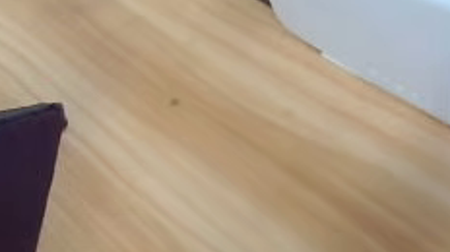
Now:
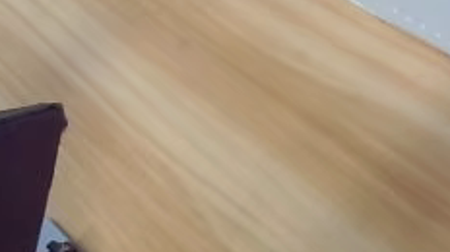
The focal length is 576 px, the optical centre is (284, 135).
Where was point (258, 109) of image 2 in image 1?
[248, 167]
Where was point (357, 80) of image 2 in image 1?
[341, 138]
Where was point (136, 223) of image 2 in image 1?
out of view
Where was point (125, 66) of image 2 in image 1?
[118, 127]
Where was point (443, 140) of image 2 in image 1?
[423, 194]
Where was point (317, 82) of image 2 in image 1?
[302, 140]
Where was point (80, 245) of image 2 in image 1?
out of view
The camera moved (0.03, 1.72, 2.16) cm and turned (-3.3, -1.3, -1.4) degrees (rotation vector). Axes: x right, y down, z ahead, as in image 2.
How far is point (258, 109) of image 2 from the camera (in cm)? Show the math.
In image 1: (248, 167)
Lens distortion: small
With the camera's turn undone = (248, 167) rotated by (3.3, 1.3, 1.4) degrees = (261, 133)
Disparity in y = 133 - 109 = 24 px
Pixels from centre = 133 - 135 = -2 px
Depth = (focal length * move down - pixels from centre * move ahead) / disparity = (576 * 1.72 - (-2) * 2.16) / 24 = (990.72 - (-4.32)) / 24 = 995.04 / 24 = 41.5 cm
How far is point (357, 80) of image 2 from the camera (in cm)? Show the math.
In image 1: (341, 138)
Lens distortion: small
With the camera's turn undone = (341, 138) rotated by (3.3, 1.3, 1.4) degrees = (355, 106)
Disparity in y = 106 - 80 = 26 px
Pixels from centre = 106 - 135 = -29 px
Depth = (focal length * move down - pixels from centre * move ahead) / disparity = (576 * 1.72 - (-29) * 2.16) / 26 = (990.72 - (-62.64)) / 26 = 1053.36 / 26 = 40.5 cm
